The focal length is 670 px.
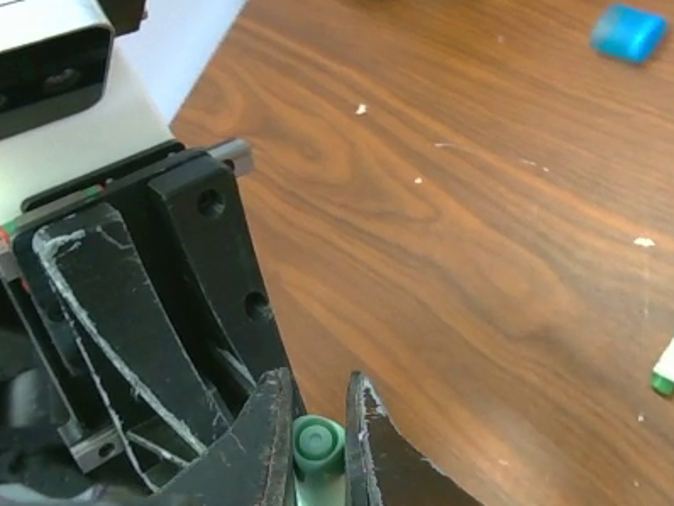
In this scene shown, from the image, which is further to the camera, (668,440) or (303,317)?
(303,317)

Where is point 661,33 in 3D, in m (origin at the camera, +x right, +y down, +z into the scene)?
(0.173, -0.117, 0.367)

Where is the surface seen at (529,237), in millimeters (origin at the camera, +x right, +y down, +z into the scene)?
(108, -8, 378)

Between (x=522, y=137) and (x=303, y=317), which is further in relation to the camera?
(x=303, y=317)

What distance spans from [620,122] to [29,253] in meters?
0.313

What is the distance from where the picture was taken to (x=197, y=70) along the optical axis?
66.8 centimetres

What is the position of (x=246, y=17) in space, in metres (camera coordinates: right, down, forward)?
(-0.084, -0.218, 0.637)

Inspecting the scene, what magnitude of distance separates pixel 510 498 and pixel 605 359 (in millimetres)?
85

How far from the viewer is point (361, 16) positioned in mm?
533

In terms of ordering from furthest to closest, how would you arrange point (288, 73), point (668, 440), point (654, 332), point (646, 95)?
point (288, 73)
point (646, 95)
point (654, 332)
point (668, 440)

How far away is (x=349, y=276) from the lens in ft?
1.473

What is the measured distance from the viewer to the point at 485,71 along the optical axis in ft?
1.436

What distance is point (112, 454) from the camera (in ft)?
0.718

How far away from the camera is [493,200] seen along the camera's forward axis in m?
0.400

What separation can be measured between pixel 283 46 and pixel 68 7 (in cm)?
45.7

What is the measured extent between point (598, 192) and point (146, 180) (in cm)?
26.3

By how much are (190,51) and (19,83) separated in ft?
1.796

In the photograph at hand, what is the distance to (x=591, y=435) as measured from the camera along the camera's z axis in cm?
31.8

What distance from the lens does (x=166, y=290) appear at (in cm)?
19.3

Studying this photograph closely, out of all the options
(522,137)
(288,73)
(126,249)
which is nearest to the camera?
(126,249)

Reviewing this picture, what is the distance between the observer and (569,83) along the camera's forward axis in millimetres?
396

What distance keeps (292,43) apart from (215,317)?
438 mm

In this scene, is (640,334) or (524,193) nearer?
(640,334)
